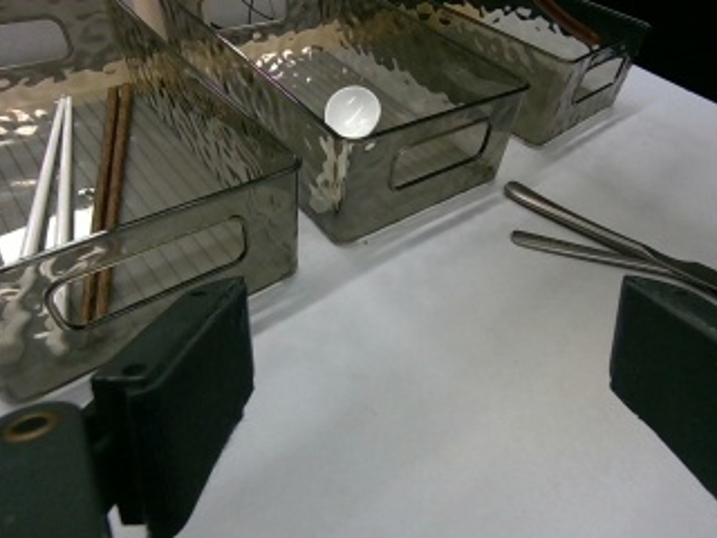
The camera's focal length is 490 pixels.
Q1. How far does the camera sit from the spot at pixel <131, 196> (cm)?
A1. About 31.9 centimetres.

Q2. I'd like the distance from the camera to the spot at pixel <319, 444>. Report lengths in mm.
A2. About 219 millimetres.

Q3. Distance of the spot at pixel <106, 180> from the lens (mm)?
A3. About 320 millimetres.

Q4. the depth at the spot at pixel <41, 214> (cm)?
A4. About 29.4 centimetres.

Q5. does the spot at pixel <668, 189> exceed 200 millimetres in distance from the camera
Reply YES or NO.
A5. YES.

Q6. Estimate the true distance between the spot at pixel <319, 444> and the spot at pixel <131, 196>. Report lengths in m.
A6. About 0.204 metres.

